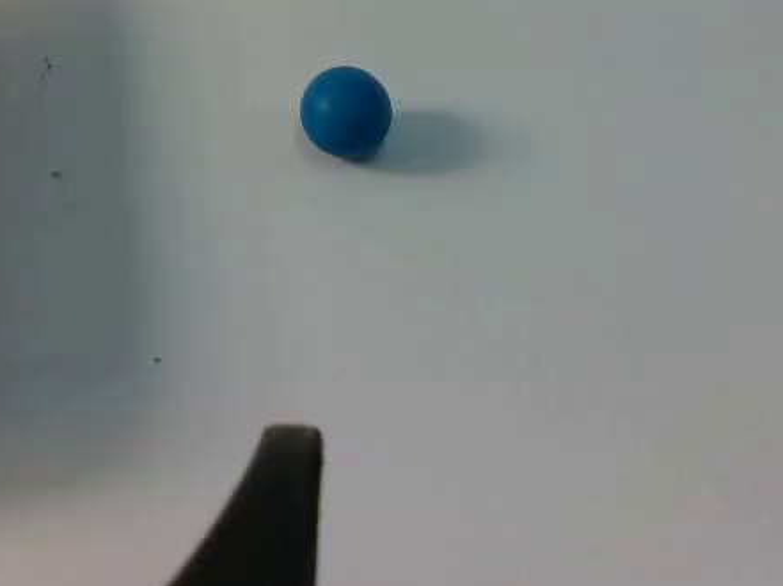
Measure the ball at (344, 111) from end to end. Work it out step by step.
Real size ≈ 4.3 cm
Opposite edges: (301, 97), (389, 126)
Size in the image = √((389 - 301)² + (126 - 97)²) = 93 px
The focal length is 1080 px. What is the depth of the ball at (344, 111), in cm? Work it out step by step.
Depth = focal length × real size / size in the image = 1080 × 4.3 / 93 = 49.9 cm
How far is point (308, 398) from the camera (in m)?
0.440
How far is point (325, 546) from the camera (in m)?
0.401
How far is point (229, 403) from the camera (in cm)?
44.0
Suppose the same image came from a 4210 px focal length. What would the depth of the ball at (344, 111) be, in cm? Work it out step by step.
Depth = focal length × real size / size in the image = 4210 × 4.3 / 93 = 194.7 cm
